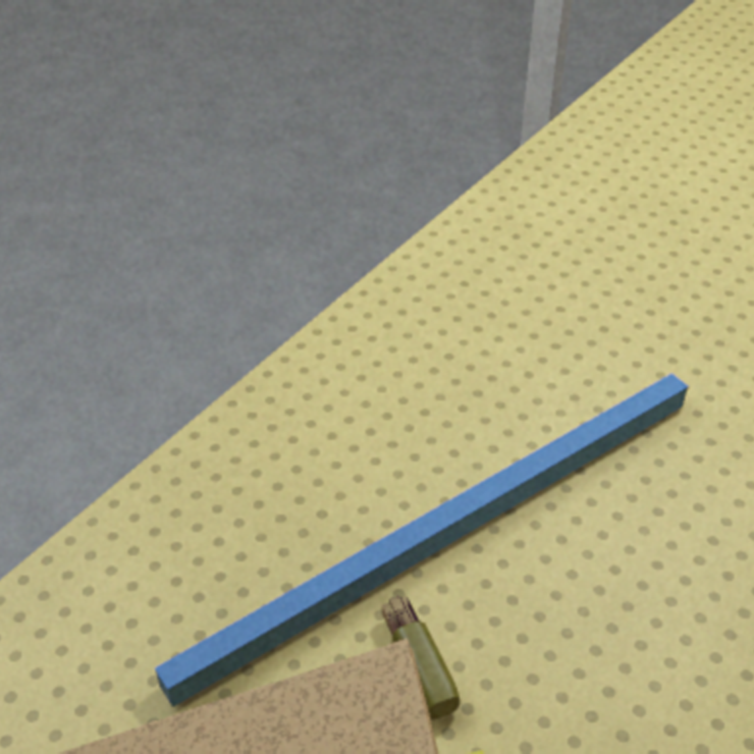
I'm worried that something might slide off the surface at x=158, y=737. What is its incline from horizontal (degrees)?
Roughly 16 deg.
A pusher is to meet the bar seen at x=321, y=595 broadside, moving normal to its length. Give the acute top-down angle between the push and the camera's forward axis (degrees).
Roughly 35 deg.
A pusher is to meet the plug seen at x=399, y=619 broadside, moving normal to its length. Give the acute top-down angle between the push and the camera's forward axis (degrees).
Roughly 68 deg.
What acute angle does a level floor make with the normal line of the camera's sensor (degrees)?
Roughly 45 deg.
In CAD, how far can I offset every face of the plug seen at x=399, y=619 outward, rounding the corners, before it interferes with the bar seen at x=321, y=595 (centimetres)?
Roughly 1.4 cm.
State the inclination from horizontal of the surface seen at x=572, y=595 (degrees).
Roughly 0 deg.
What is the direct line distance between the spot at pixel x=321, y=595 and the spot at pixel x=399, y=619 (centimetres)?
Roughly 3.4 cm.
